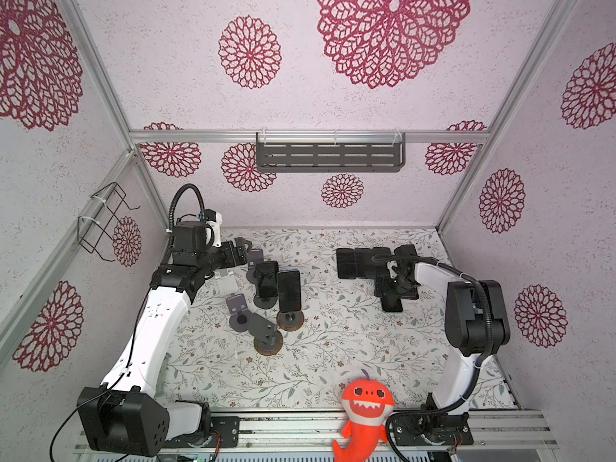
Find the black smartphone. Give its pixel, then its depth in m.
(346, 267), 1.102 m
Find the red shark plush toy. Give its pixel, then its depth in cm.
(366, 400), 73.1 cm
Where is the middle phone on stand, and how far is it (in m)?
(290, 290), 0.878 m
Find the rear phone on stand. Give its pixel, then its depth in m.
(267, 273), 1.069 m
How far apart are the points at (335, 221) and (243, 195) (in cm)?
41.3
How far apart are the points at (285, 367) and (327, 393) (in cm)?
14.1
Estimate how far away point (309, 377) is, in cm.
84.9
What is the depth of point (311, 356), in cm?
89.0
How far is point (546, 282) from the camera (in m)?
0.776
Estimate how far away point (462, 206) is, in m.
1.150
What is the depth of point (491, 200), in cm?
99.1
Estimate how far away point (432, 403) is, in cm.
67.0
